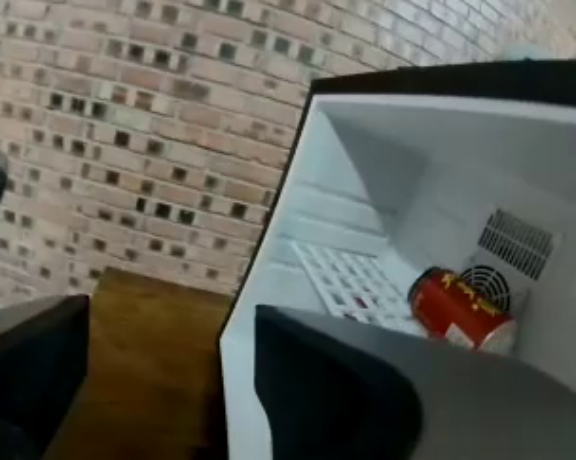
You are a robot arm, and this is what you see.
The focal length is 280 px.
Q: From the viewpoint of this shot, is the spot at pixel [332, 123] under 24 inches away?
A: yep
Q: Need depth of the spot at pixel [50, 135] from the camera. (in inches) Answer in a sentence.
A: From where the picture was taken, the spot at pixel [50, 135] is about 23 inches away.
Q: Figure out the depth difference between the spot at pixel [84, 175] and the closer spot at pixel [112, 74]
(in inches) Answer in a sentence.
A: Relative to the camera, the spot at pixel [84, 175] is deeper than the spot at pixel [112, 74] by 4 inches.
Q: What's the depth of the spot at pixel [61, 63] in this frame? (in inches) Answer in a sentence.
A: The image puts the spot at pixel [61, 63] at a depth of 20 inches.
Q: How far do you reckon the spot at pixel [326, 19] is from the spot at pixel [84, 175]? (in inches) Answer in a sentence.
A: The Euclidean distance from the spot at pixel [326, 19] to the spot at pixel [84, 175] measures 34 inches.
Q: For this image, determine the depth of the spot at pixel [135, 360]. (in inches) Answer in a sentence.
A: In camera coordinates, the spot at pixel [135, 360] has a depth of 17 inches.
Q: Distance of the spot at pixel [326, 19] from camera < 60 inches?
A: yep
